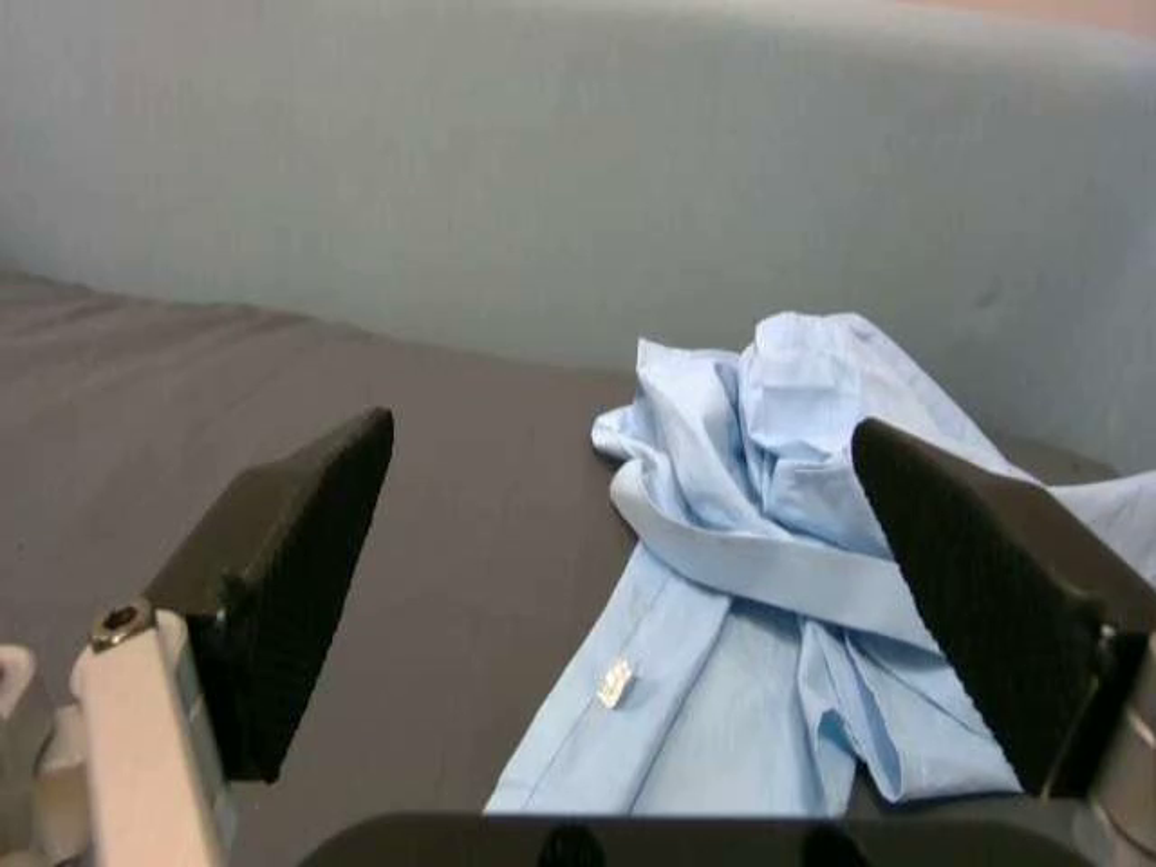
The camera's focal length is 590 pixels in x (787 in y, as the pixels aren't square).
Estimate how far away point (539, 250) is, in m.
0.757
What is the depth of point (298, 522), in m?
0.091
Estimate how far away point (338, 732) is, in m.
0.334
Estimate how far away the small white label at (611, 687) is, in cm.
35.6
